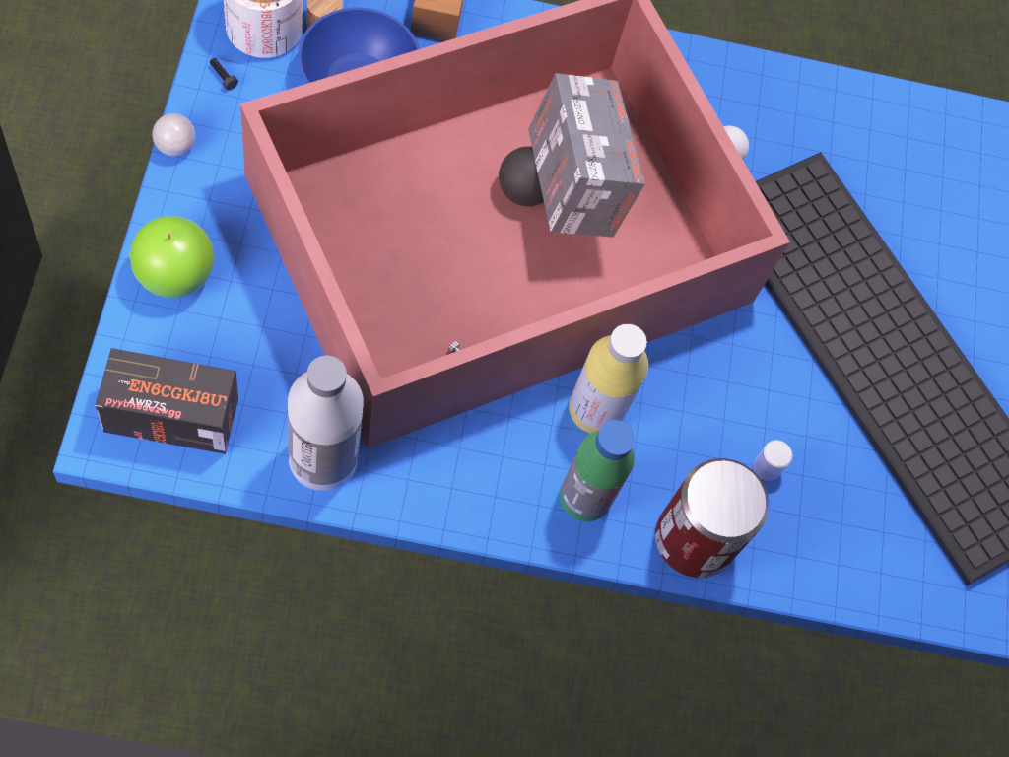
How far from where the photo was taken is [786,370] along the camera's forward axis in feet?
4.68

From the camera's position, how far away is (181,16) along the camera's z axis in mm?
2516

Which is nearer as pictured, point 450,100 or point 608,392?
point 608,392

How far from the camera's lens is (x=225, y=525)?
2177 mm

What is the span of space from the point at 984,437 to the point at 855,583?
0.631 feet

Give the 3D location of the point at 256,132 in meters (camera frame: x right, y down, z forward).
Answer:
(-0.216, -0.214, 1.321)

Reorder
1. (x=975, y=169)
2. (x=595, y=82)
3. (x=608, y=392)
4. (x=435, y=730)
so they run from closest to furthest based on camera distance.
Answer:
(x=608, y=392) → (x=595, y=82) → (x=975, y=169) → (x=435, y=730)

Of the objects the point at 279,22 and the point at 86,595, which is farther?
the point at 86,595

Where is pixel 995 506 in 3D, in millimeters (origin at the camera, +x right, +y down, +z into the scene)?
(447, 116, 1379)

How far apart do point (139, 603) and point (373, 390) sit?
1015mm

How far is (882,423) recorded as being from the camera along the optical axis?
1398mm

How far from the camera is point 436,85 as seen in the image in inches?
55.94

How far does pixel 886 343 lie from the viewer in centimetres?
143.6

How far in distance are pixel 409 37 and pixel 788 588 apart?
2.092 ft

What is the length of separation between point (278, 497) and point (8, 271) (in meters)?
1.01

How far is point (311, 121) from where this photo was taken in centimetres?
138.3

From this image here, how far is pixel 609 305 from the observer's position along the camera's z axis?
129.6 cm

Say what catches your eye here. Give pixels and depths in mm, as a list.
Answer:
- can [711,517]: 1240 mm
- bottle [610,378]: 1278 mm
